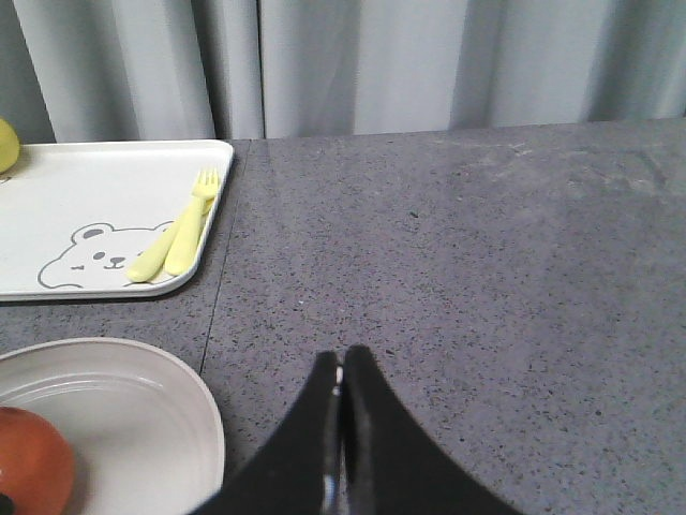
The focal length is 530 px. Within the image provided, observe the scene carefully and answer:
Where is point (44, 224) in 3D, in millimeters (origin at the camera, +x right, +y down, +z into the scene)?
(-270, -18, 488)

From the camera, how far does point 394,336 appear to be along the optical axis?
36.7cm

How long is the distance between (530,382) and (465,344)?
0.047 metres

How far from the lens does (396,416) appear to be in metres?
0.084

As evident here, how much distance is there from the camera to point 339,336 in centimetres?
36.8

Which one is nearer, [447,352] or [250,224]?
[447,352]

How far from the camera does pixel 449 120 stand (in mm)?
657

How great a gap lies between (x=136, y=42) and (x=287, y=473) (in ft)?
2.024

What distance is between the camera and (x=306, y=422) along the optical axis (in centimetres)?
8.3

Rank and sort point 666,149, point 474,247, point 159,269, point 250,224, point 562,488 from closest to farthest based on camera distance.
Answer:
point 562,488 → point 159,269 → point 474,247 → point 250,224 → point 666,149

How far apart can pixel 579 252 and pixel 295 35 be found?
0.371m

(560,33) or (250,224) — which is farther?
(560,33)

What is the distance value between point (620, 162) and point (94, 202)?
546 millimetres

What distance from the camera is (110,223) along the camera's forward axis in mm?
487

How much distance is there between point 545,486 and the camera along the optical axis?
0.275 metres

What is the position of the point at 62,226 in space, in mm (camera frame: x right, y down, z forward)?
(-252, -16, 484)

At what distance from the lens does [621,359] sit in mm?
345

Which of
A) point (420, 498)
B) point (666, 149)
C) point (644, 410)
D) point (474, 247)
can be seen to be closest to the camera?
point (420, 498)

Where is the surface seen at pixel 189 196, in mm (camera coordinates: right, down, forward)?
(-149, -48, 524)

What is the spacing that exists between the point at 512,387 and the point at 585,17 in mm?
474

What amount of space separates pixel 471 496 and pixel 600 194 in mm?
522

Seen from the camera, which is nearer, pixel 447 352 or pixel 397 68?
pixel 447 352

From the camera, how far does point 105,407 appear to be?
322mm
